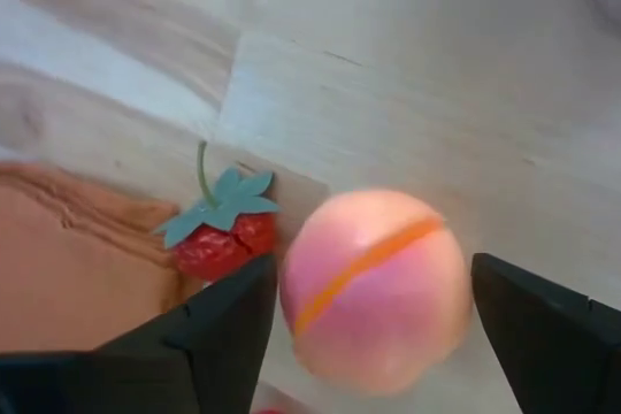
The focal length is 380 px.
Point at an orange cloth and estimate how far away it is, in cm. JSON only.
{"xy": [81, 276], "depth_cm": 15.3}
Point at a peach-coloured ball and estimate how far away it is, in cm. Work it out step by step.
Position in the image: (388, 329)
Opposite edges: (347, 194), (403, 388)
Apparent size = sqrt((403 - 347)**2 + (388 - 194)**2) = 202 px
Actual size ~ 5.9 cm
Distance from the camera = focal length * actual size / apparent size = 380 * 5.9 / 202 = 11.1 cm
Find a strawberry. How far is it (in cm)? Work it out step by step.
Position in the image: (221, 234)
Opposite edges: (195, 276), (245, 178)
Apparent size = sqrt((245 - 195)**2 + (276 - 178)**2) = 110 px
Actual size ~ 3.8 cm
Distance from the camera = focal length * actual size / apparent size = 380 * 3.8 / 110 = 13.1 cm
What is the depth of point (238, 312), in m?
0.07
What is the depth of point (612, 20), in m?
0.10
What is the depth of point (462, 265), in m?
0.11
